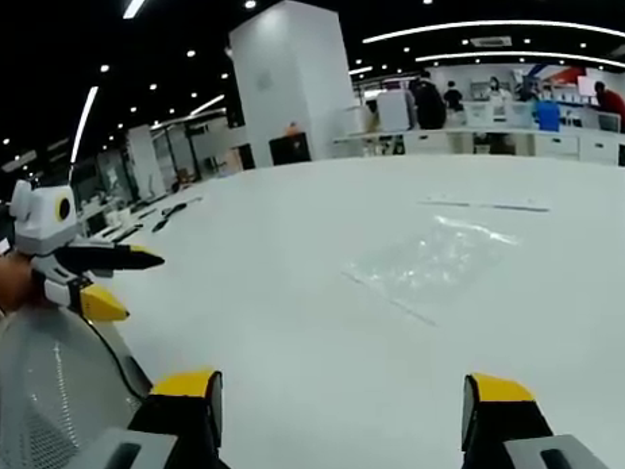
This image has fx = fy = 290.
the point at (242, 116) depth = 3489 mm
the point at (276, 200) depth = 861 mm
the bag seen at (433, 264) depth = 357 mm
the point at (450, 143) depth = 2262 mm
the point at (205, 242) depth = 651 mm
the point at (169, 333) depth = 340 mm
